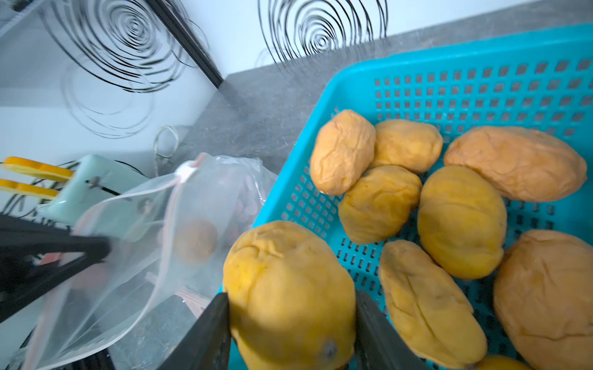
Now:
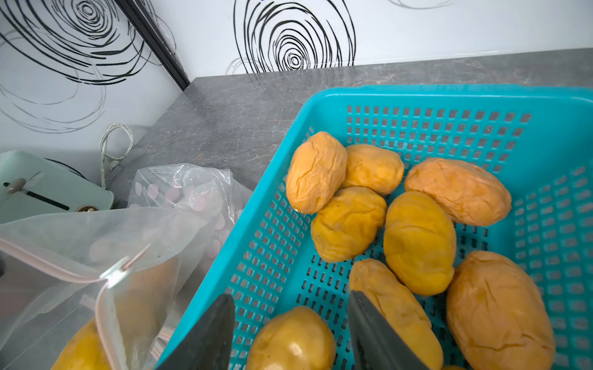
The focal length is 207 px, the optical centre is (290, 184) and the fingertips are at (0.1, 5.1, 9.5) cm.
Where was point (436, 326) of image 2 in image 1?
[482, 314]
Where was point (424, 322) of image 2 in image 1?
[463, 306]
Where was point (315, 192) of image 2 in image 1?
[340, 172]
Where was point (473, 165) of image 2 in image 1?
[533, 130]
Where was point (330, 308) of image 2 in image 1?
[361, 289]
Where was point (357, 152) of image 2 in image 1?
[387, 128]
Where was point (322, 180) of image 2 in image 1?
[346, 159]
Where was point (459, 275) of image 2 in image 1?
[510, 257]
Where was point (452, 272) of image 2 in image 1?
[500, 253]
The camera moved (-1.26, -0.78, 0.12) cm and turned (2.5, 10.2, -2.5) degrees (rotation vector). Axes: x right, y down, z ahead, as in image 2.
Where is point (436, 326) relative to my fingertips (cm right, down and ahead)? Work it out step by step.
In image 1: (482, 314)
Lens distortion: small
Without the rotation = (482, 314) rotated by (-2.5, -10.2, 2.5) degrees = (421, 316)
Shift in x = 421 - 436 = -15 px
Pixels from centre = 421 - 290 = 131 px
Depth = (focal length * move right - pixels from centre * move ahead) / shift = (207 * (-1.26) - 131 * 0.12) / (-15) = (-260.82 - 15.72) / (-15) = -276.54 / (-15) = 18.4 cm
Right of the camera ~ 12.9 cm
Down from the camera ~ 11.8 cm
From the fingertips = (right, down, depth) - fingertips = (12.9, 11.8, 18.4) - (0.1, 5.1, 9.5) = (12.8, 6.7, 8.9) cm
Is that point where the fingertips would close? no
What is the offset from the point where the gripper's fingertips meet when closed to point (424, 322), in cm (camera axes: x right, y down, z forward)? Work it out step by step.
In image 1: (463, 306)
Lens distortion: small
Without the rotation = (463, 306) rotated by (-2.5, -10.2, 2.5) degrees = (407, 309)
Shift in x = 407 - 424 = -17 px
Pixels from centre = 407 - 290 = 117 px
Depth = (focal length * move right - pixels from centre * move ahead) / shift = (207 * (-1.26) - 117 * 0.12) / (-17) = (-260.82 - 14.04) / (-17) = -274.86 / (-17) = 16.2 cm
Right of the camera ~ 10.5 cm
Down from the camera ~ 10.1 cm
From the fingertips = (right, down, depth) - fingertips = (10.5, 10.1, 16.2) - (0.1, 5.1, 9.5) = (10.4, 5.0, 6.7) cm
Is that point where the fingertips would close? no
